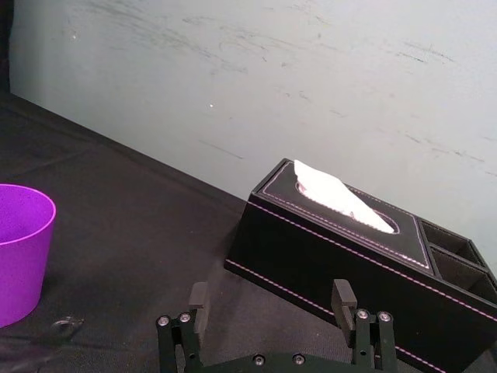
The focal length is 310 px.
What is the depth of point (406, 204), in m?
0.630
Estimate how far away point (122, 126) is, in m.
0.804
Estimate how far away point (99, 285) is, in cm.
25.7
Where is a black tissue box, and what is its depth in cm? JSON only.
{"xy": [349, 249], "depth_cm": 26.4}
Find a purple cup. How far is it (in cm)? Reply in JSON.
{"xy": [19, 249], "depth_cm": 17.5}
